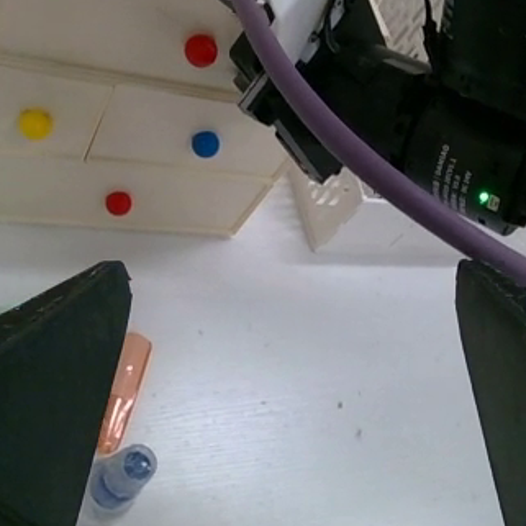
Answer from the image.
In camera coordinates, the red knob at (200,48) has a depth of 36.6 cm.
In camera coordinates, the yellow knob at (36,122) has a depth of 38.1 cm.
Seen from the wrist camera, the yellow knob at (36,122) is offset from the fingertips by 15.8 cm left.
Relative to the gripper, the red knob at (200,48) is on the left.
